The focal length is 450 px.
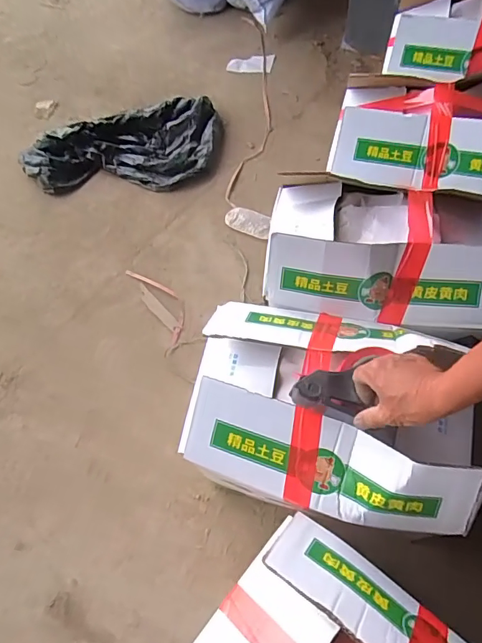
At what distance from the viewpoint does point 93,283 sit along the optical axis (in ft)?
4.08

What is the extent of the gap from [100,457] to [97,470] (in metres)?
0.03

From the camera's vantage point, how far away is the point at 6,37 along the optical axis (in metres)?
1.67

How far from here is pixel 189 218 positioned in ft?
4.34

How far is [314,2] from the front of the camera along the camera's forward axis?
1.52m

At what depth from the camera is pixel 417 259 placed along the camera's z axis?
75.9cm

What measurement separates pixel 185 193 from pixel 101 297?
40.6 centimetres

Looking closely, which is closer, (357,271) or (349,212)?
(357,271)

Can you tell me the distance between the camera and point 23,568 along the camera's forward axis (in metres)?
0.93

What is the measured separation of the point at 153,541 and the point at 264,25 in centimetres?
163.9

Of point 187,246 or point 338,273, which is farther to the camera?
point 187,246

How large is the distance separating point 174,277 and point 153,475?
519mm

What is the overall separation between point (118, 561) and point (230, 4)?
72.20 inches

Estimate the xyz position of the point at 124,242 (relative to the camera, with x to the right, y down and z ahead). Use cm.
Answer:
(-34.0, -23.0, 131.7)

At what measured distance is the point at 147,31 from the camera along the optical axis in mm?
1610

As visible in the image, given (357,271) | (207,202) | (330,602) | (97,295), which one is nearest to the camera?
(330,602)

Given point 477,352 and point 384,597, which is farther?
point 384,597

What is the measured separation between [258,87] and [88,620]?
1.58 meters

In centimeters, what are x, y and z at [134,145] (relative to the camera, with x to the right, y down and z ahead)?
(-33.5, -55.5, 142.7)

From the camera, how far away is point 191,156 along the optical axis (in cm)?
138.7

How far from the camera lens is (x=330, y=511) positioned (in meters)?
0.66

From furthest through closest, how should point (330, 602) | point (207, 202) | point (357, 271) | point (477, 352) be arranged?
1. point (207, 202)
2. point (357, 271)
3. point (330, 602)
4. point (477, 352)

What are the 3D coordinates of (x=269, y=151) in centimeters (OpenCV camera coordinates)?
(9.3, -54.2, 144.5)
